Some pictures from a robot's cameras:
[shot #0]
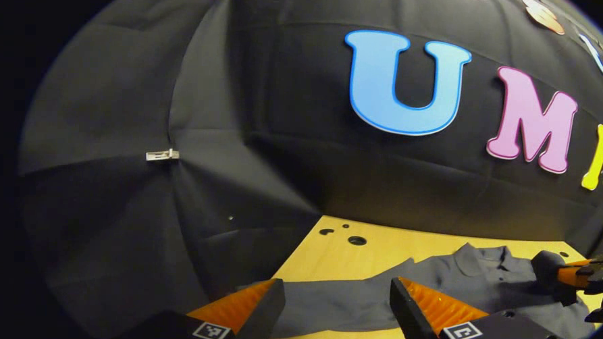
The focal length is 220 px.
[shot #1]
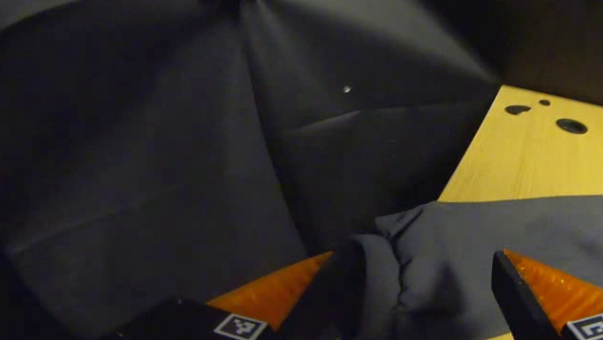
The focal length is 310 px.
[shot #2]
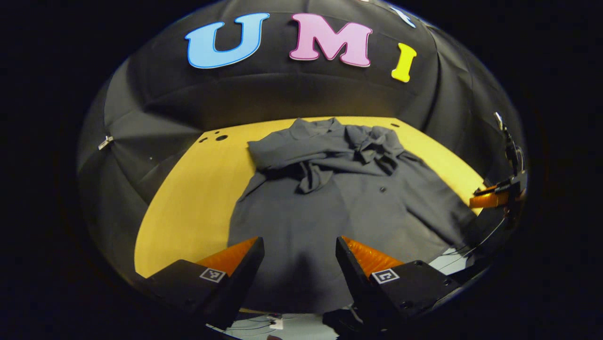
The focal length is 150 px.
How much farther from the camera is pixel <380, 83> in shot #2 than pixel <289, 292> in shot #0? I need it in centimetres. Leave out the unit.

20.0

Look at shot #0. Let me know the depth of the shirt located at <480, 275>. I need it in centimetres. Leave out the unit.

32.6

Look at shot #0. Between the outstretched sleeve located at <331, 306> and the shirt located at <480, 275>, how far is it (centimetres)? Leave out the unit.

38.2

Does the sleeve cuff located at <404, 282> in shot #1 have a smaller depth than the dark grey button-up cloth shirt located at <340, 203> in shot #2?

Yes

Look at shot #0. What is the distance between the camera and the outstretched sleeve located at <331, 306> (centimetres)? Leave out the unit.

30.5

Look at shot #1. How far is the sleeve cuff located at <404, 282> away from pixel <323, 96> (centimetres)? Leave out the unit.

40.3

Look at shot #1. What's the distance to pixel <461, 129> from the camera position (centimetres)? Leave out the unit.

54.5

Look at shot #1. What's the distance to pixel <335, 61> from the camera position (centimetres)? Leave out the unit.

48.6

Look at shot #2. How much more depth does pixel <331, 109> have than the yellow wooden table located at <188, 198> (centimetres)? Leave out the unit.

37.9

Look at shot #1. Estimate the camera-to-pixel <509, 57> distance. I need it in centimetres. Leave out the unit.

40.7

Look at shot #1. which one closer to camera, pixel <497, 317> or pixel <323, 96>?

pixel <497, 317>

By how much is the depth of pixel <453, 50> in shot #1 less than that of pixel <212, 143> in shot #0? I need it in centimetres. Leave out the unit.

15.3

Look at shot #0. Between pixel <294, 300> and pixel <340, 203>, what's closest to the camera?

pixel <294, 300>

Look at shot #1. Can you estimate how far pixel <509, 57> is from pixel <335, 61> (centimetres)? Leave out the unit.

31.9

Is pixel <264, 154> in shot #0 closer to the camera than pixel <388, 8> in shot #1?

No

